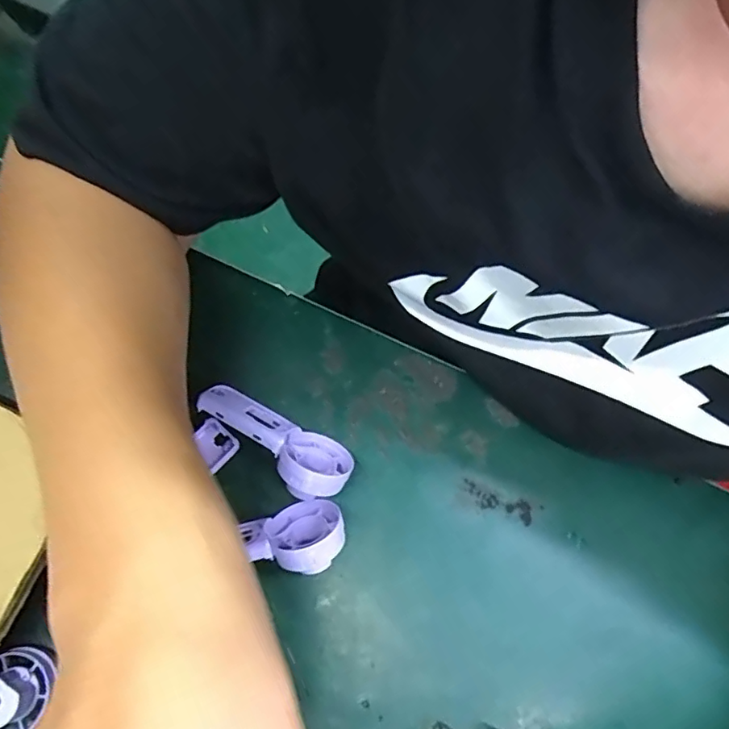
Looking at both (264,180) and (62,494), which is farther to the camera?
(264,180)

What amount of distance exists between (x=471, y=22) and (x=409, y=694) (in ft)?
0.991

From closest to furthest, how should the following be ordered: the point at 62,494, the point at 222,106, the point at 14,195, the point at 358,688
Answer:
1. the point at 62,494
2. the point at 222,106
3. the point at 14,195
4. the point at 358,688

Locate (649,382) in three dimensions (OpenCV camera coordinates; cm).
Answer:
(14.0, 0.9, 27.6)

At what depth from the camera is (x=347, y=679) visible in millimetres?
292

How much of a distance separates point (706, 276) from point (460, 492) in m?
0.178

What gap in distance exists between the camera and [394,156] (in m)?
0.229

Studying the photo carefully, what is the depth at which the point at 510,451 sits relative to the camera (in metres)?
0.335

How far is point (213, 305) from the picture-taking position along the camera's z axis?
1.128ft

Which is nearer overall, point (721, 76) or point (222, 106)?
point (721, 76)

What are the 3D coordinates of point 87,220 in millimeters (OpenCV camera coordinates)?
(-123, -64, 249)

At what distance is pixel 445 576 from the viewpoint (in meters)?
0.313

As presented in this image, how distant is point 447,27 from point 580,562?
278mm

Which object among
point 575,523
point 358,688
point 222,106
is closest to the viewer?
point 222,106

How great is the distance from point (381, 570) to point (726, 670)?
0.194 metres

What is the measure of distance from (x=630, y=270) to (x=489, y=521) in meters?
0.171

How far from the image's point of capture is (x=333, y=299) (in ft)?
1.860

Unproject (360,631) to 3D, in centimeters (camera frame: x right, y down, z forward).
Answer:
(-0.2, 14.3, 30.1)

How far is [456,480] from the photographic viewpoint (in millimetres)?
328

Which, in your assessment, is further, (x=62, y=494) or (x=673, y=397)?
(x=673, y=397)

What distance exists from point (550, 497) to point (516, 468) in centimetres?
2.5

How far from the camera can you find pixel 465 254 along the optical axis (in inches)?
9.84

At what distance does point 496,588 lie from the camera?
31.3cm
